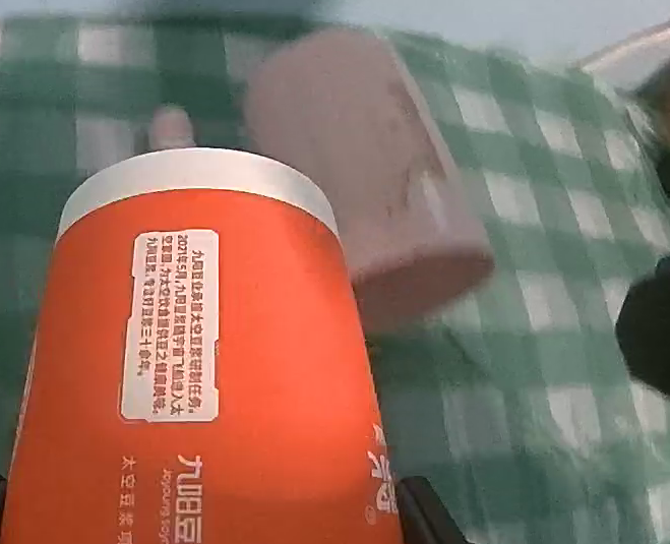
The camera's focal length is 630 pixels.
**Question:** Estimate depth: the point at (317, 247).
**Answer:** 10.9 cm

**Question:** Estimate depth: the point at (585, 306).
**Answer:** 31.8 cm

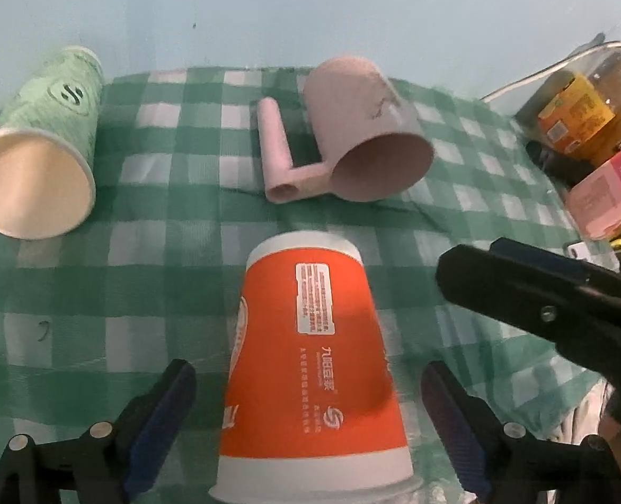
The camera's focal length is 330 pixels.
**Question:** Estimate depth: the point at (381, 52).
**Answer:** 28.9 cm

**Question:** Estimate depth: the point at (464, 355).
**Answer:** 20.3 cm

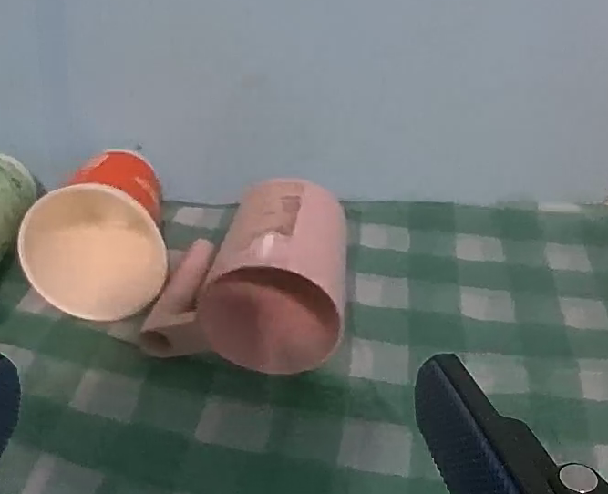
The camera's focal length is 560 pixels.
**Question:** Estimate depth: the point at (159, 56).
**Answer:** 35.8 cm

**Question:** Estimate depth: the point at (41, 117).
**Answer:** 38.4 cm

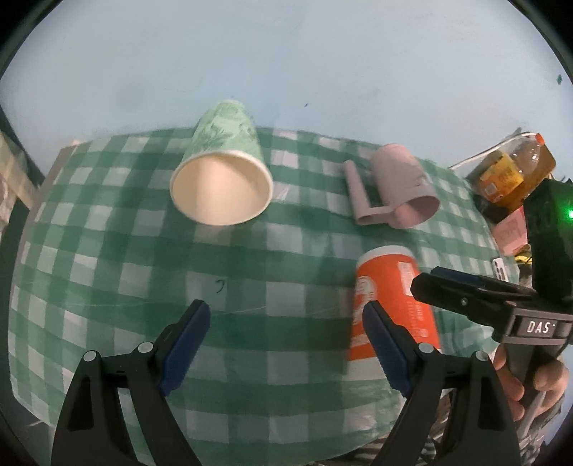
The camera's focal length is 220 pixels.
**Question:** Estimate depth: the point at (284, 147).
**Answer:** 27.5 cm

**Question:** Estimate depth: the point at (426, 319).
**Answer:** 12.6 cm

